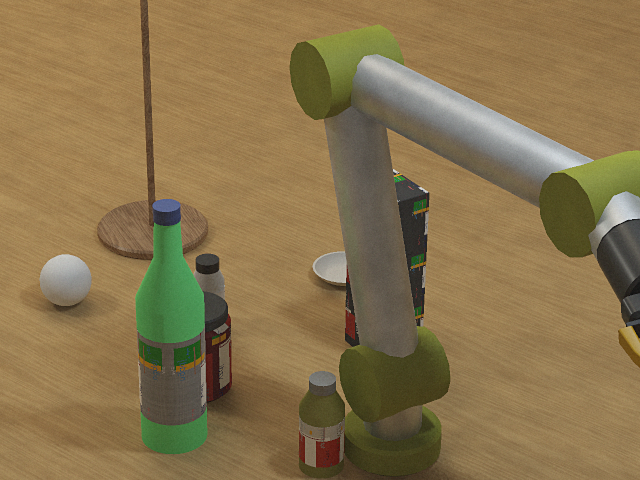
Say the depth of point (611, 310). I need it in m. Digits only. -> 2.28
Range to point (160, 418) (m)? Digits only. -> 1.97
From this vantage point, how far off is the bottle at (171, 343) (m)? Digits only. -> 1.92
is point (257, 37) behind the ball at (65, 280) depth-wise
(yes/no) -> yes
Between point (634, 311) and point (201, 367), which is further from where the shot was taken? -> point (201, 367)
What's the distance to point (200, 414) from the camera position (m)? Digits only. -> 1.99
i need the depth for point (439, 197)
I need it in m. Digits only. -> 2.55
